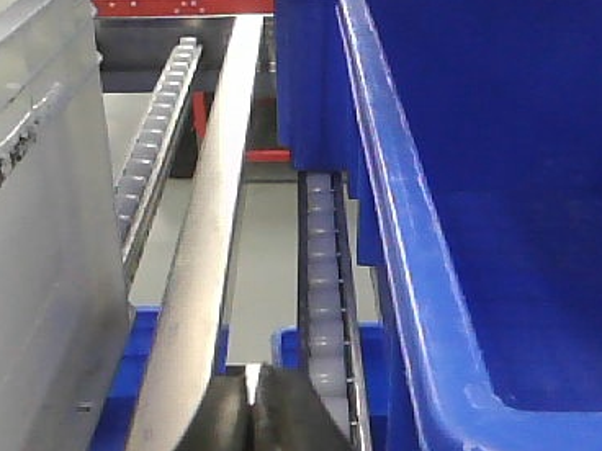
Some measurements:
The distance between the camera and pixel (432,234) comes out to 26 cm.
Of pixel (169,84) and pixel (233,427), the one sitting further away is pixel (169,84).
Comparing pixel (527,281) with pixel (177,432), the object at greater depth is pixel (527,281).
Relative to the camera, pixel (476,178) sits at a depth of 66 cm.
The distance separating pixel (470,15) and pixel (527,281) is roughly 20 cm.
A string stretched from pixel (169,84) to pixel (476,178) would measure 41 cm.
From where the picture was taken, pixel (470,15) is about 60 cm away.
The Euclidean distance from pixel (432,234) to pixel (233,427) measures 17 cm.
